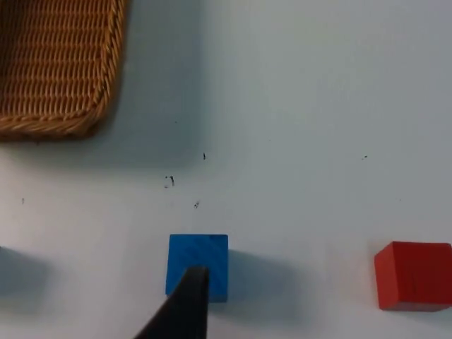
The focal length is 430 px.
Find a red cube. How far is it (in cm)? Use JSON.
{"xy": [413, 276], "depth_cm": 34.0}
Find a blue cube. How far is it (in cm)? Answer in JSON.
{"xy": [205, 258], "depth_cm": 35.0}
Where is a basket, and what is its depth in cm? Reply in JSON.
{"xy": [57, 63], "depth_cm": 48.8}
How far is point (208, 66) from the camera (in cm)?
49.6
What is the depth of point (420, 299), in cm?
33.3
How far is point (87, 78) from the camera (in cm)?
47.6
